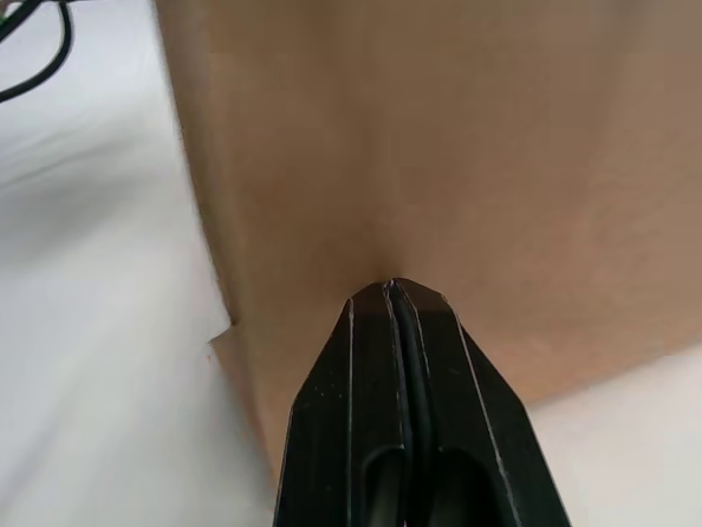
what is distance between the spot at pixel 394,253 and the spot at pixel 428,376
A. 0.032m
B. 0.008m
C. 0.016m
A

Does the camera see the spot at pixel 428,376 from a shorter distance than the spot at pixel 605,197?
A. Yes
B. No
A

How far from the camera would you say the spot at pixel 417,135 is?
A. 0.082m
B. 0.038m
A

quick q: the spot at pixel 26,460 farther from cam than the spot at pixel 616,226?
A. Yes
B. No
A

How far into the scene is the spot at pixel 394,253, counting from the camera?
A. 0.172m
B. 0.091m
B

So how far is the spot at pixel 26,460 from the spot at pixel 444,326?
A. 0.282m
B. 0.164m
B

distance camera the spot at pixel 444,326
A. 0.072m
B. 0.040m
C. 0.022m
A

